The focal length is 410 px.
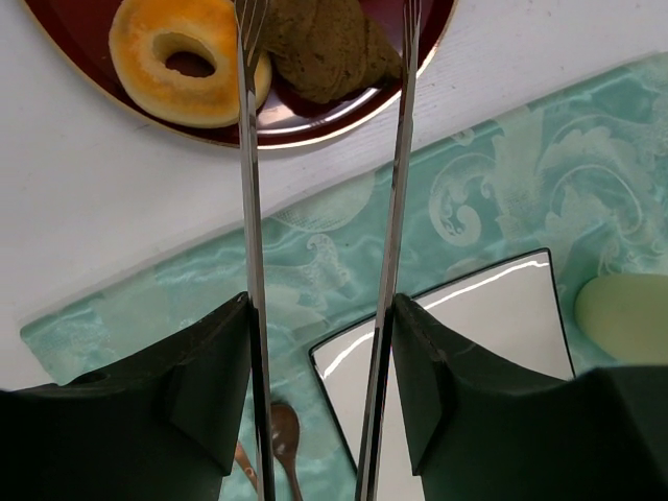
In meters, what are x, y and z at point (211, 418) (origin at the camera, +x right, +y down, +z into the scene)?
(-0.031, 0.039, 0.099)

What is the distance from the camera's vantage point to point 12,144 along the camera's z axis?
269 mm

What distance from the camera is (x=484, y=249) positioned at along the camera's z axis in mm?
343

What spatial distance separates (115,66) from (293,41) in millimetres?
109

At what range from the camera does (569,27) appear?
1.092 feet

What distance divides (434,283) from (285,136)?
16.6cm

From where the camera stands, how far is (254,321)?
0.476 feet

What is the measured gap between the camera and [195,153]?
0.957 ft

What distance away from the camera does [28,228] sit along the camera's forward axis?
0.910 ft

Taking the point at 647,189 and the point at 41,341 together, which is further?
the point at 647,189

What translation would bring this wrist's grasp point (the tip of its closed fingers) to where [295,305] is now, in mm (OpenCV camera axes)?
(-26, 22, 168)

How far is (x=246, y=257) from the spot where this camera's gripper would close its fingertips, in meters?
0.16

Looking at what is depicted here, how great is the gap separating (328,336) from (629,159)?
1.003 feet

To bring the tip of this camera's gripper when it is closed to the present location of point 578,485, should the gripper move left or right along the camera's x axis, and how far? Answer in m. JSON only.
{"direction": "right", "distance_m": 0.028}

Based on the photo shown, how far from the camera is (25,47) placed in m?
0.26

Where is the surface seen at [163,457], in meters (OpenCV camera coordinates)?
(-0.031, 0.036, 0.073)

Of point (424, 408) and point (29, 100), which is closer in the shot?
point (424, 408)

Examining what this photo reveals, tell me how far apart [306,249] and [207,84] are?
5.13 inches

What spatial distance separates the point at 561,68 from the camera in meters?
0.34

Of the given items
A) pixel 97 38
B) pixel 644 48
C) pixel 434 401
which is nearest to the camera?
pixel 434 401

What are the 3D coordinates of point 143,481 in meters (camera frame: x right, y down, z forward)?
(-0.033, 0.039, 0.070)

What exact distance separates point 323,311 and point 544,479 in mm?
282

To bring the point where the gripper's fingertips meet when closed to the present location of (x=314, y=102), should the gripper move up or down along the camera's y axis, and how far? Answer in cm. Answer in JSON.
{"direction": "up", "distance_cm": 12.7}

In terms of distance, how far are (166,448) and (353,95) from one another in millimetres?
270

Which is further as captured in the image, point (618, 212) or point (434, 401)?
point (618, 212)

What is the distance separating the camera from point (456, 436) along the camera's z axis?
0.210ft

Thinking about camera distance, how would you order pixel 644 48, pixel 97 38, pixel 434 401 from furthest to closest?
pixel 644 48, pixel 97 38, pixel 434 401
